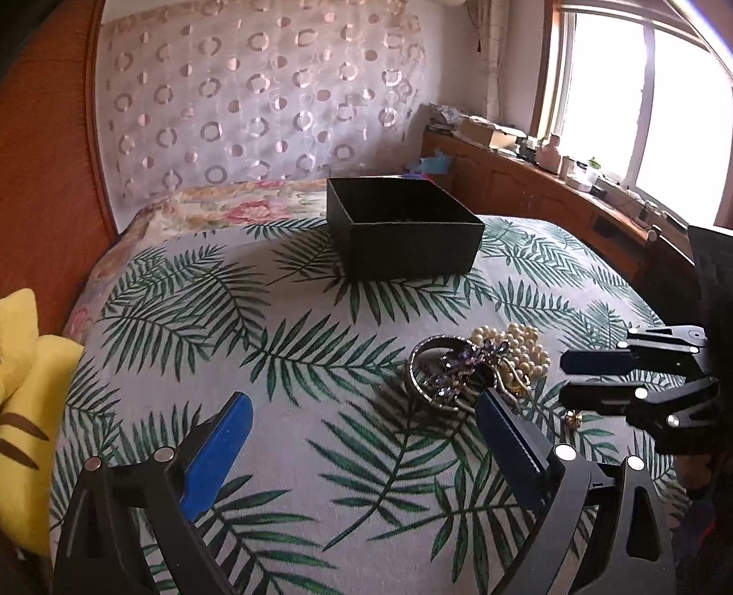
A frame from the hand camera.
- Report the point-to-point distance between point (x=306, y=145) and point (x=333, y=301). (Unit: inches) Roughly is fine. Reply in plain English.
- ~78 in
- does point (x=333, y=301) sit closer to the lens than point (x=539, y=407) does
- No
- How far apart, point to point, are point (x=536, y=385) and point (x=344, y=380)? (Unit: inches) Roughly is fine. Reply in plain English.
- About 5 in, straight-line.
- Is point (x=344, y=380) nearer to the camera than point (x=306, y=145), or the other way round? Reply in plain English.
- Point (x=344, y=380), it seems.
